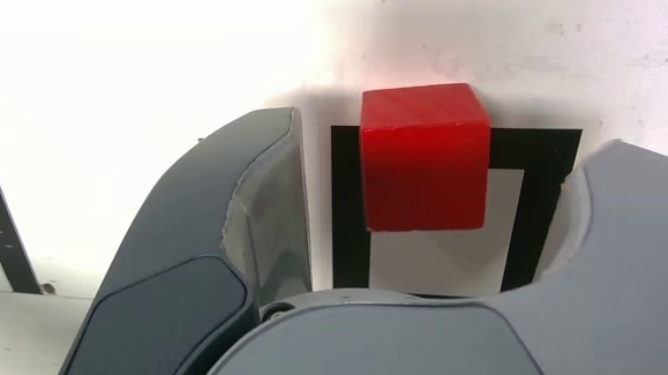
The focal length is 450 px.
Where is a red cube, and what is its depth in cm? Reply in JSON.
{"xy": [426, 135], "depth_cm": 13.9}
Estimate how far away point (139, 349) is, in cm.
6.3
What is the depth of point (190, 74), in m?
0.19
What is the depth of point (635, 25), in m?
0.15
